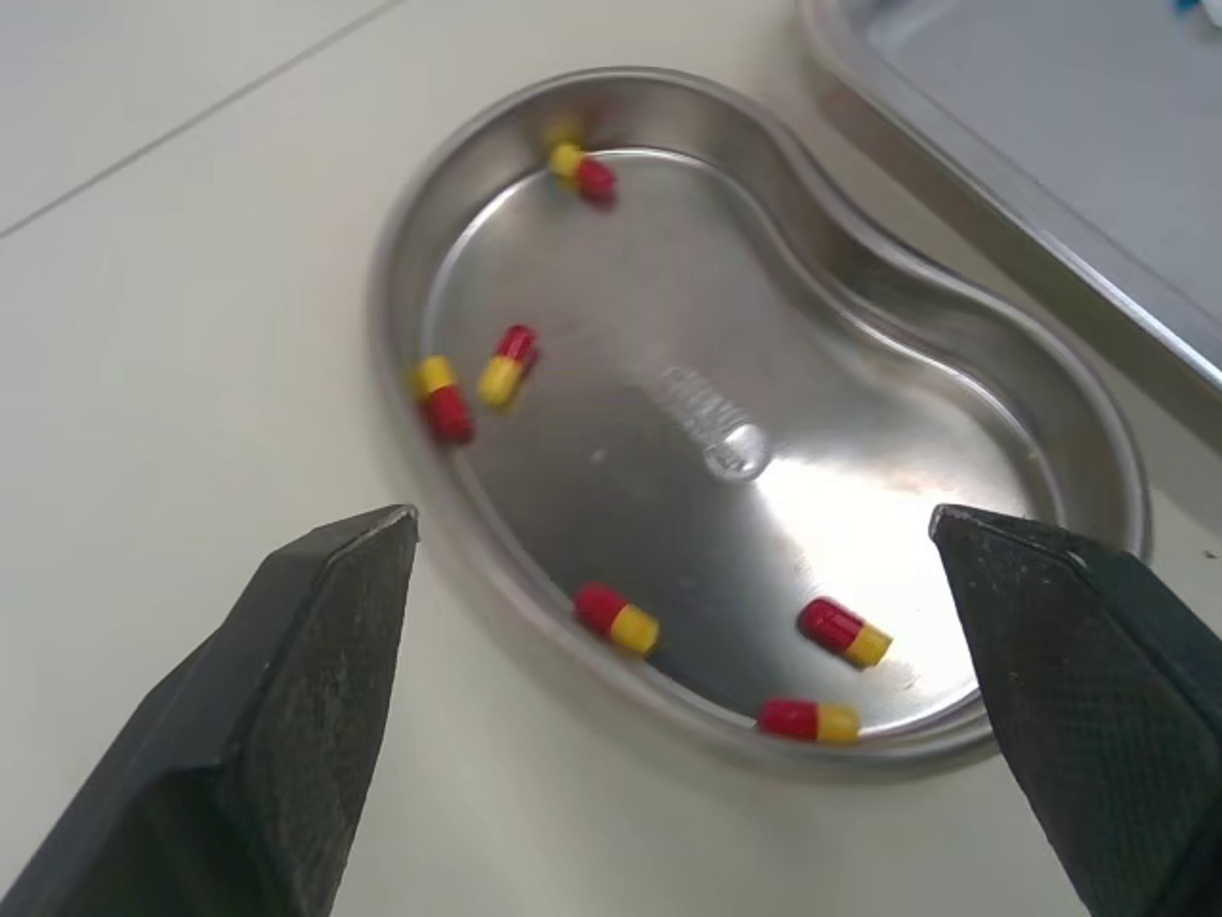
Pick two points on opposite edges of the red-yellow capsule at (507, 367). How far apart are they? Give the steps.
Real size ≈ 2.2 cm
Opposite edges: (488, 404), (529, 328)
Size in pixels = sqrt((529 - 488)^2 + (404 - 328)^2) = 86 px
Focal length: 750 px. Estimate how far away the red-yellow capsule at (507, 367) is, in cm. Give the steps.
Distance = focal length * real size / size in pixels = 750 * 2.2 / 86 = 19.2 cm
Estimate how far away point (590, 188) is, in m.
0.21
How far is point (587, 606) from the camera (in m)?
0.16
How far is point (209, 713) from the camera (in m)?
0.06
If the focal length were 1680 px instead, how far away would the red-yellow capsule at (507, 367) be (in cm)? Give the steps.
Distance = focal length * real size / size in pixels = 1680 * 2.2 / 86 = 43.0 cm
